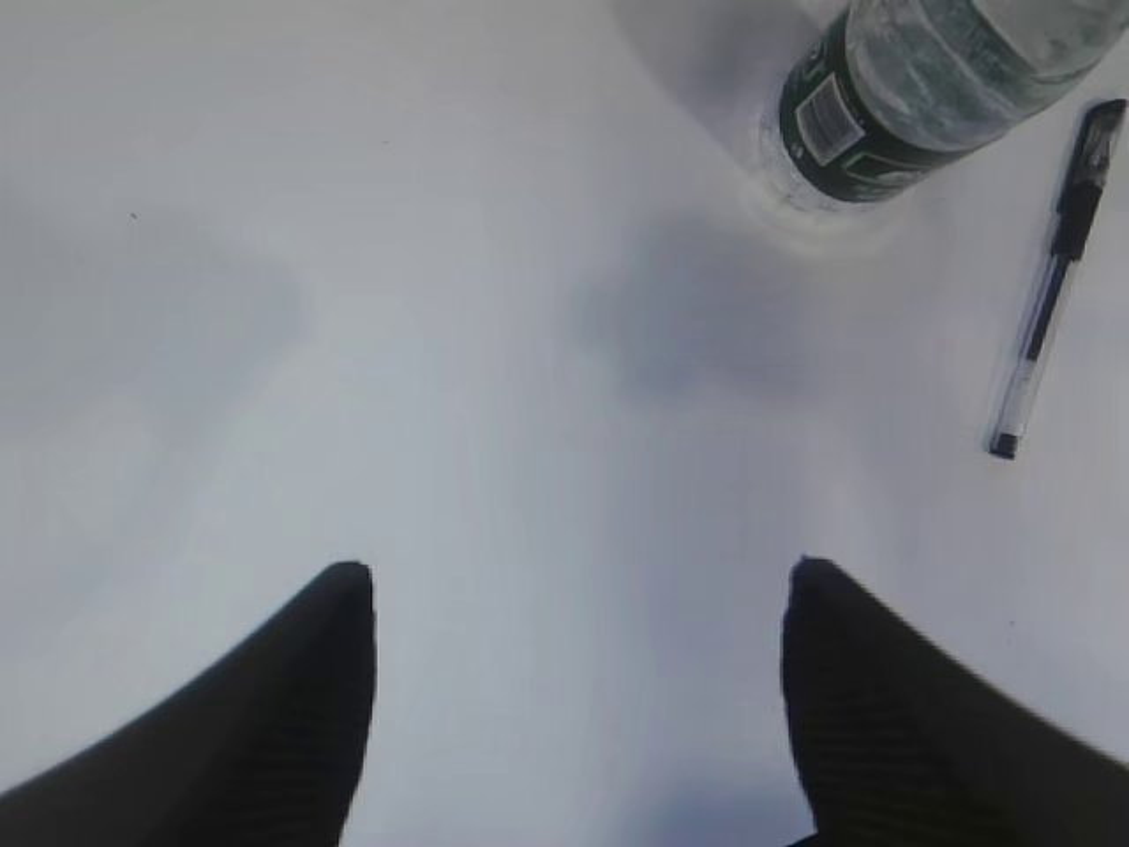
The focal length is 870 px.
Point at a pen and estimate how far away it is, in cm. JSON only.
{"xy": [1084, 186], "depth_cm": 34.0}
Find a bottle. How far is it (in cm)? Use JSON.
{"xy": [911, 83], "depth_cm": 23.2}
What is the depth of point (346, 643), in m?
0.105
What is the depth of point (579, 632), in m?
0.310
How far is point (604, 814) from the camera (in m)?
0.307
